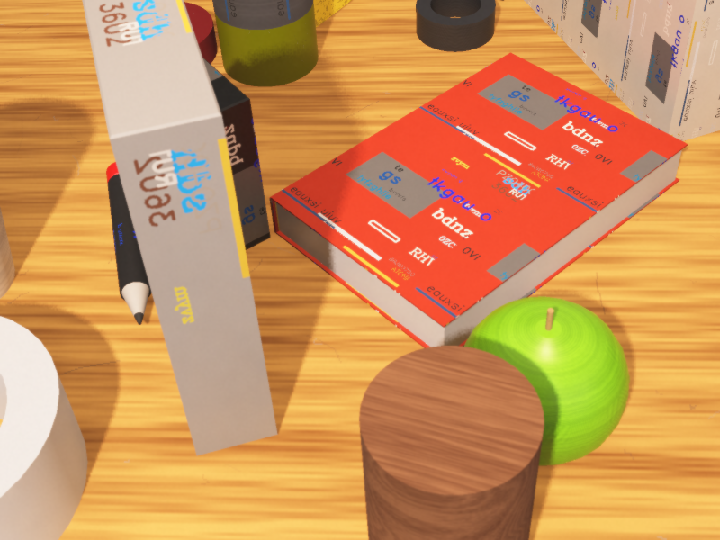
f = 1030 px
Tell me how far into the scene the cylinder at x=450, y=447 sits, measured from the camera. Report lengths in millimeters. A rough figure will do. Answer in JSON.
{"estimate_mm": 326}
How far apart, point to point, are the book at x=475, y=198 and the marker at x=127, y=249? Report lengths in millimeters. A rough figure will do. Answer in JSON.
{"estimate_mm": 174}
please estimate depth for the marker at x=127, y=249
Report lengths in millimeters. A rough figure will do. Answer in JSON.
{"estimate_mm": 506}
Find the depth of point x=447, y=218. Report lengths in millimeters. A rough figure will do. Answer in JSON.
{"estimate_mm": 498}
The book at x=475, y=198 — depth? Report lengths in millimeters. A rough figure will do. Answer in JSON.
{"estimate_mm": 507}
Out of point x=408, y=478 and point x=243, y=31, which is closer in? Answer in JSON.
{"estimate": "point x=408, y=478"}
